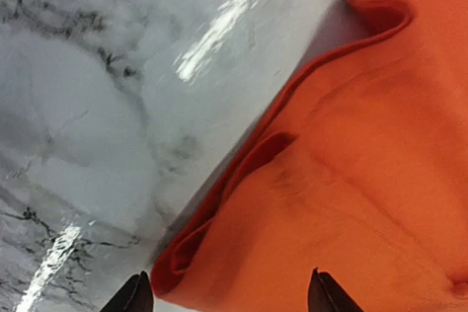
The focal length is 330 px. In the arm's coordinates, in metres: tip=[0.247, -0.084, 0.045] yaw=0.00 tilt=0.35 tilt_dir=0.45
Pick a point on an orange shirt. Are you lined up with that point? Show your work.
Orange shirt: at (399, 171)
Where the gripper would land: (208, 243)
Error right in the picture ≈ 0.103 m
Error up in the picture ≈ 0.006 m
Picture right, in the arm's axes = (cos(yaw), sin(yaw)) = (cos(0.00), sin(0.00)) = (1.000, 0.000)
Picture up, in the arm's axes = (-sin(yaw), cos(yaw)) = (0.000, 1.000)
Move = error right × picture right + error up × picture up = 0.103 × (1.000, 0.000) + 0.006 × (0.000, 1.000) = (0.103, 0.006) m
Goal = tip + move = (0.247, -0.084) + (0.103, 0.006) = (0.350, -0.078) m
Length of the move = √(0.103² + 0.006²) = 0.103 m
Lined up (within 0.02 m)? 0.103 ≥ 0.02, so no
